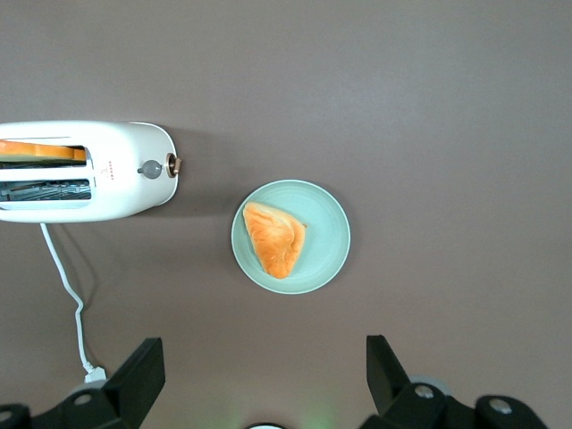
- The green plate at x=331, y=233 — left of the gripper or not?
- no
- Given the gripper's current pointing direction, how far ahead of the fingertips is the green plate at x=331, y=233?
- 43.0 cm
